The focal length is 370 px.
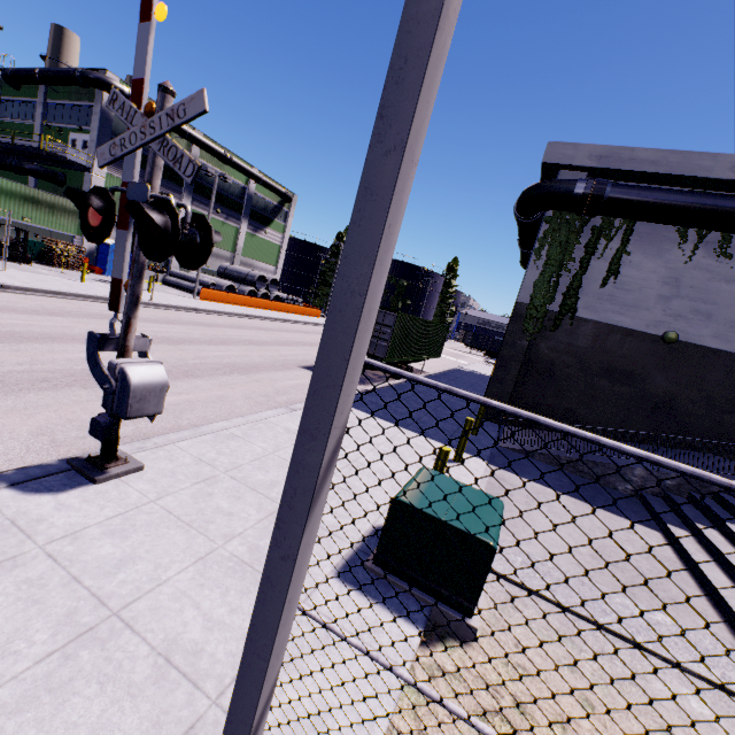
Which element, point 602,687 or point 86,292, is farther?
point 86,292

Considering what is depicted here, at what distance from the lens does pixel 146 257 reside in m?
4.47

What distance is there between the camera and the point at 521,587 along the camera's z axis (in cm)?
545

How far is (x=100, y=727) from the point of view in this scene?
2.55 m

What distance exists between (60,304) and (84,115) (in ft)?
77.6

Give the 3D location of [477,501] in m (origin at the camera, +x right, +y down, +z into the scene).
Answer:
(1.52, 1.85, 5.09)

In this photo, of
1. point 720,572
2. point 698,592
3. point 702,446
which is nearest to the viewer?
point 698,592

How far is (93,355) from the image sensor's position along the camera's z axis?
4.79 metres

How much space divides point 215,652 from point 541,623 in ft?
13.4

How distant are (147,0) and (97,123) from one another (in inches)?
1299

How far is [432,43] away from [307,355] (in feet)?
62.8

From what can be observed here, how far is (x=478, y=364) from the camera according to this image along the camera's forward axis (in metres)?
42.7

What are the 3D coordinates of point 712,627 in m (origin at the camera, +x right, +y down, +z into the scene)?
(5.26, 3.96, 5.60)

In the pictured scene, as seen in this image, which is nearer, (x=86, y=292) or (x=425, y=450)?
(x=425, y=450)

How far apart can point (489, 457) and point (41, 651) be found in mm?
9940

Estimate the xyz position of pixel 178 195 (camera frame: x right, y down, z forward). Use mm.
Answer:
(-18330, -16658, 35656)

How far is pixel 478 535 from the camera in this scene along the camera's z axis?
425cm

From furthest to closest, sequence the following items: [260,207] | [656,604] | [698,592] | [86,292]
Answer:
1. [260,207]
2. [86,292]
3. [698,592]
4. [656,604]

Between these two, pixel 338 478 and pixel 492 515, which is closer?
pixel 492 515

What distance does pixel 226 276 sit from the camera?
4091 centimetres

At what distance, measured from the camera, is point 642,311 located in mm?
13297

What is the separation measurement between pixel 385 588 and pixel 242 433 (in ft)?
14.8

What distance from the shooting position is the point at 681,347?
12.9m
